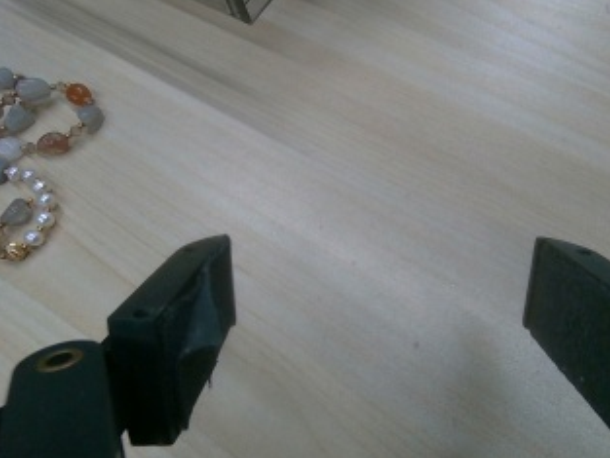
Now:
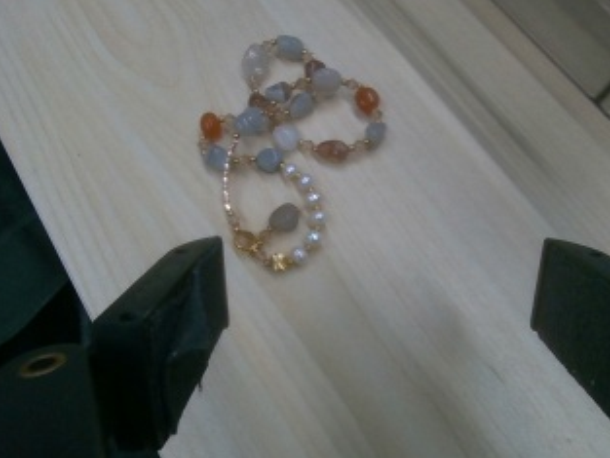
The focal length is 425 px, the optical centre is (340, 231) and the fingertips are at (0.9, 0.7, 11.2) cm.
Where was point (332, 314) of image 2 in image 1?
[85, 283]
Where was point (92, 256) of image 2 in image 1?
out of view
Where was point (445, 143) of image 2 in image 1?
[160, 105]
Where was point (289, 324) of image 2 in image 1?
[38, 302]
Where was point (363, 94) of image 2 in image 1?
[72, 90]
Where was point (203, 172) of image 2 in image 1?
out of view
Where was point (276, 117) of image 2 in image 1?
out of view
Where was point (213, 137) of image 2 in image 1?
out of view
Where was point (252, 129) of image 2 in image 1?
out of view
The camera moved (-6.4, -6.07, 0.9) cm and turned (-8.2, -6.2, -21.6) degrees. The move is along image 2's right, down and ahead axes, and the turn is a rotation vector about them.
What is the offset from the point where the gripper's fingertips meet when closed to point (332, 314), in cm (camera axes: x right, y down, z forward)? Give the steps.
Match in image 1: (85, 283)
Lens distortion: small
Corrected for the turn = (85, 283) rotated by (8.2, 6.2, 21.6) degrees = (151, 138)
Disparity in x = 151 − 332 = -181 px
Pixels from centre = 151 − 340 = -189 px
Depth = (focal length × move right − pixels from centre × move ahead) / disparity = (425 × (-6.4) − (-189) × 0.9) / (-181) = (-2720 − (-170.1)) / (-181) = -2549.9 / (-181) = 14.1 cm
Right of the camera = (x − centre x) × depth / focal length = (332 − 340) × 14.1 / 425 = -0.3 cm
Down from the camera = (y − centre y) × depth / focal length = (314 − 231) × 14.1 / 425 = 2.8 cm
Offset = (right, down, depth) − fingertips = (-0.3, 2.8, 14.1) − (0.9, 0.7, 11.2) = (-1.2, 2.1, 2.9) cm
Between the fingers? no
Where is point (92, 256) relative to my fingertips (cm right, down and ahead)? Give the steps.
Match in image 1: out of view, so can't triangulate
Depth ≈ 14.1 cm
Right of the camera = (x − centre x) × depth / focal length = (92 − 340) × 14.1 / 425 = -8.2 cm
Down from the camera = (y − centre y) × depth / focal length = (256 − 231) × 14.1 / 425 = 0.8 cm
Offset = (right, down, depth) − fingertips = (-8.2, 0.8, 14.1) − (0.9, 0.7, 11.2) = (-9.1, 0.1, 2.9) cm
Between the fingers? no
